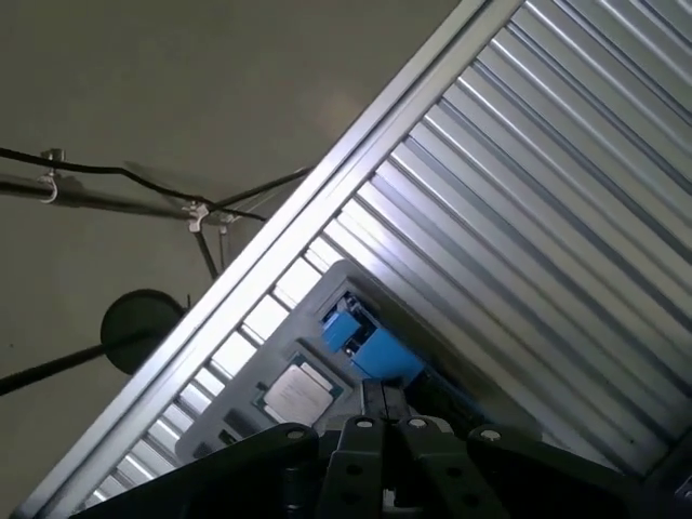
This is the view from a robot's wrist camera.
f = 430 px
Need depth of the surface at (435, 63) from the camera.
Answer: Around 34.8 centimeters.
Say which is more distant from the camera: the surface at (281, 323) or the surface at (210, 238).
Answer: The surface at (210, 238) is further.
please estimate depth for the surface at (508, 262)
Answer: 34.3 centimeters or so.
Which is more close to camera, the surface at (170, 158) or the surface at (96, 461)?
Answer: It's the surface at (96, 461).
